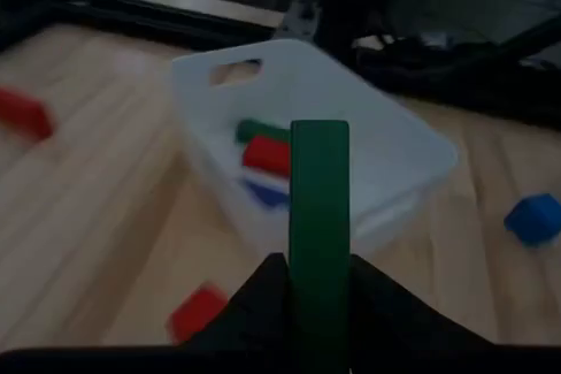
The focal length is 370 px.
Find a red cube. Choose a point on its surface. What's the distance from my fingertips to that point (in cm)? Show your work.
Where the fingertips would meet: pixel (319, 276), depth ≈ 11.0 cm
Red cube: pixel (205, 304), depth ≈ 21.1 cm
Forward = object depth - fingertip depth = 21.1 - 11.0 = 10.1 cm
Right of the fingertips ≈ -5.6 cm
Down from the fingertips ≈ 3.4 cm
Distance = √(forward² + right² + down²) = √(10.1² + (-5.6)² + 3.4²) = 12.0 cm
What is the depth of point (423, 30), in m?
0.56
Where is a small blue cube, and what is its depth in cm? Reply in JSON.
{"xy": [539, 218], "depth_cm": 29.9}
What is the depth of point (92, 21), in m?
0.49
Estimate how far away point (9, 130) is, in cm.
33.8
